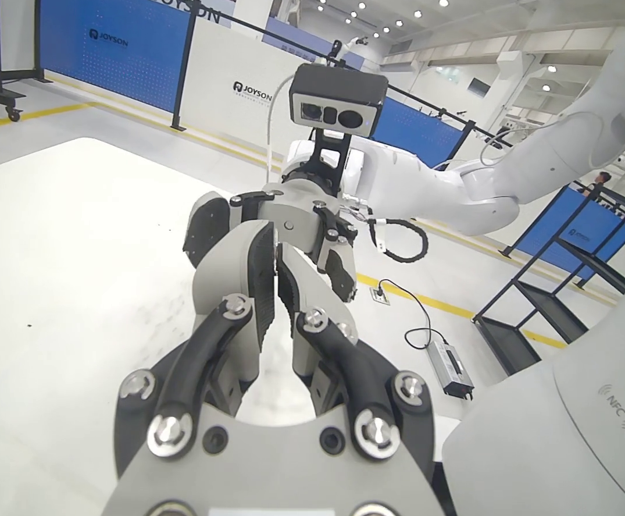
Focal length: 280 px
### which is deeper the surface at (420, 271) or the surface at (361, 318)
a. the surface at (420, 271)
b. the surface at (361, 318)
a.

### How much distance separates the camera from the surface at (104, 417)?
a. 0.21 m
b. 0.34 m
a.

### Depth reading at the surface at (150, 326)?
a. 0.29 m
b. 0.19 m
a.

